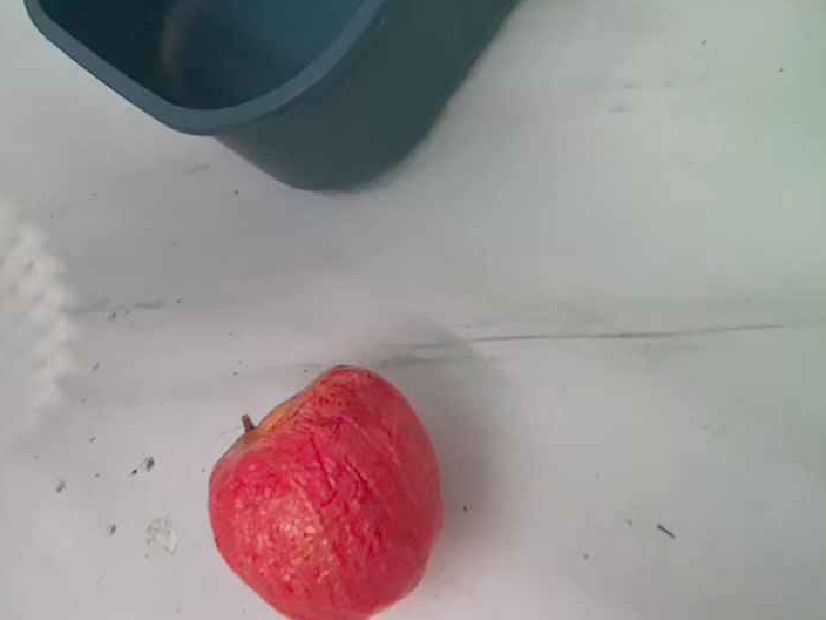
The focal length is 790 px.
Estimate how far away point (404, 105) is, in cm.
24.1
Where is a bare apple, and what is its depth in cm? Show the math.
Pixel: (323, 497)
Edges: (228, 566), (432, 445)
Apparent size = √((432 - 228)² + (566 - 445)²) = 237 px
Physical size ≈ 5.6 cm
Distance = focal length · physical size / apparent size = 790 · 5.6 / 237 = 18.7 cm
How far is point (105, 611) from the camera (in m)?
0.259
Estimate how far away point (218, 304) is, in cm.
27.9
